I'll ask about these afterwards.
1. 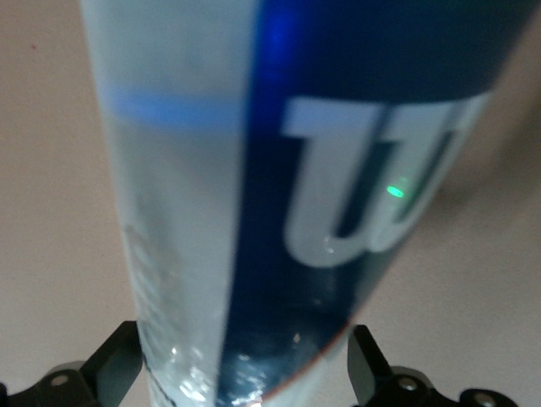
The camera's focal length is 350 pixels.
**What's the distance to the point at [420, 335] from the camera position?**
0.182 metres

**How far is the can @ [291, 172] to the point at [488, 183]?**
0.069 metres

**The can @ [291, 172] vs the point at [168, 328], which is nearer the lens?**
The can @ [291, 172]

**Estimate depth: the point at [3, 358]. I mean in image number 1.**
0.294 metres

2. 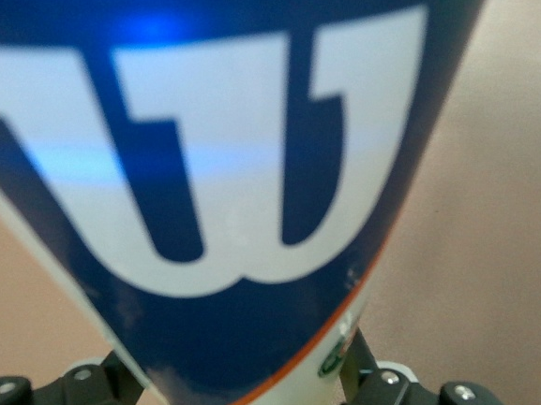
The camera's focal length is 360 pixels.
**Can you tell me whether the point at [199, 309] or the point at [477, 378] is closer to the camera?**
The point at [199, 309]

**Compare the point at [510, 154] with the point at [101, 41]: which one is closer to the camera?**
The point at [101, 41]

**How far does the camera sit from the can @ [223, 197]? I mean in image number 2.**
0.062 metres

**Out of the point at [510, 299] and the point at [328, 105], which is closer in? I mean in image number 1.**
The point at [328, 105]

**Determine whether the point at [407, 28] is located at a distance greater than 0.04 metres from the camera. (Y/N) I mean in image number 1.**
Y

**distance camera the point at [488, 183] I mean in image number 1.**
0.122 metres

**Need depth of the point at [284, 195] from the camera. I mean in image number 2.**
0.064 metres

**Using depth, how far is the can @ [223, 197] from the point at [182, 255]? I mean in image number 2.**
0.014 metres

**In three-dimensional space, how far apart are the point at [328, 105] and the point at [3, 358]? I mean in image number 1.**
0.351 metres

